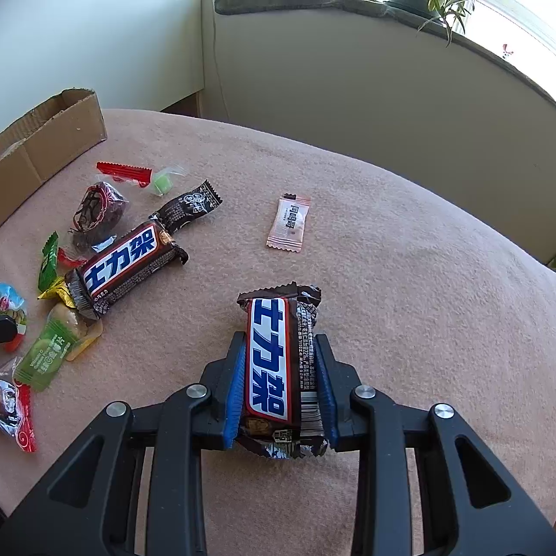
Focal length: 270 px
The pink cloth or the packet seen at (x=281, y=425), which one's closer?
A: the packet
B: the pink cloth

A

Can you estimate how wide the pink sachet seen at (x=286, y=233) actually is?
A: 0.8 inches
B: 6.5 inches
C: 1.6 inches
D: 3.2 inches

A

How much distance separates the camera from the pink sachet seen at (x=286, y=233)?
A: 2.7 inches
B: 6.7 inches
C: 4.2 inches
D: 1.7 inches

B

